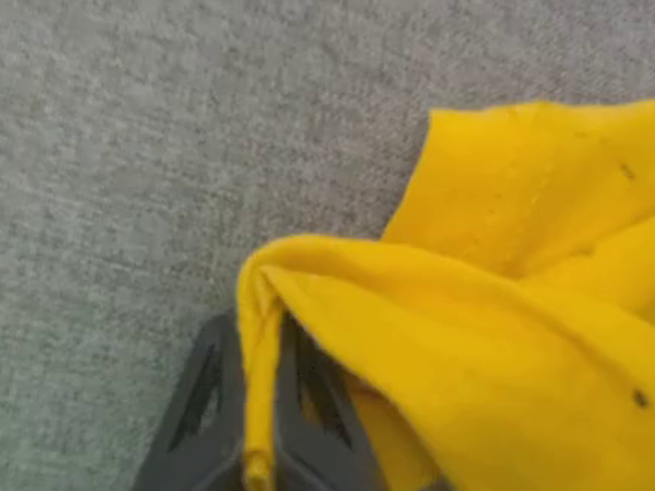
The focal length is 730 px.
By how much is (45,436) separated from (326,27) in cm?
6.8

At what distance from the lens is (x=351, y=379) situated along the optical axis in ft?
0.321

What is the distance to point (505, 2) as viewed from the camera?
0.119 meters

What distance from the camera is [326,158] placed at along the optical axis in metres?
0.106

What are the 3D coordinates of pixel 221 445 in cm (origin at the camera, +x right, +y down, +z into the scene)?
(-1.1, 2.1, 7.5)

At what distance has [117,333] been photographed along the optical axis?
0.311 feet

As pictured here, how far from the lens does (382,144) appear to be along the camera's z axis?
10.9cm

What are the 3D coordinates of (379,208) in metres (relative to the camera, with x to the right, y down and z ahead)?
(0.007, -0.005, 0.109)

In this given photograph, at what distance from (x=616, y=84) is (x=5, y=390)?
0.106m

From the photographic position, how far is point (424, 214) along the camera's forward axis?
10.4cm

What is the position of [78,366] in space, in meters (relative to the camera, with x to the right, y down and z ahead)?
(-0.032, 0.016, 0.093)

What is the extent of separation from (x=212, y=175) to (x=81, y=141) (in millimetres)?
18

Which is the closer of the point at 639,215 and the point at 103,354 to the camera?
the point at 103,354

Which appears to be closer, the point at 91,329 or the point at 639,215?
the point at 91,329

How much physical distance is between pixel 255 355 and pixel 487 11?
0.222 ft

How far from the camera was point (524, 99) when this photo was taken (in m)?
0.119

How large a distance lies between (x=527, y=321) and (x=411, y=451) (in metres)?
0.024

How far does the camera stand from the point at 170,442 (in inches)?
3.02

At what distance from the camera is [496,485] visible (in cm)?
9.6
